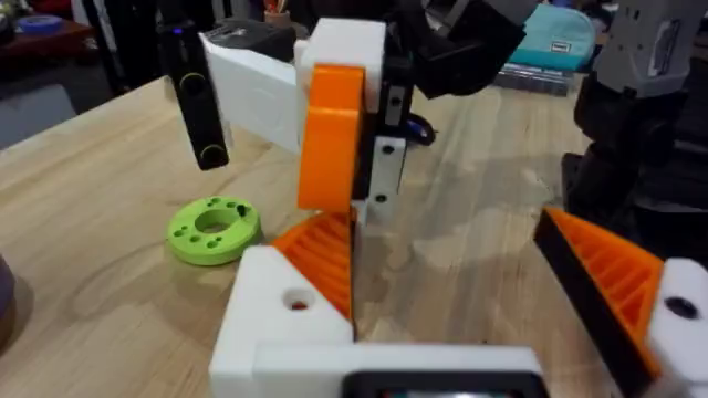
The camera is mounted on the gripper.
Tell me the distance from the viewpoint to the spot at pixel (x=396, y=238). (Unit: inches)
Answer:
16.5 in
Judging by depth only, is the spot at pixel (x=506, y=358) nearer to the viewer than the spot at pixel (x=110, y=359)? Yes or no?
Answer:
Yes
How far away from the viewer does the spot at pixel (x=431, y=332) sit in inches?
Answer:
13.0 in
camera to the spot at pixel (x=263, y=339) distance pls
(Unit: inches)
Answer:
4.6 in
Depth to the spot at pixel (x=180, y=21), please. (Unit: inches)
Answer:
11.0 in
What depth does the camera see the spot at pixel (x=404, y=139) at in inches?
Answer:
9.2 in
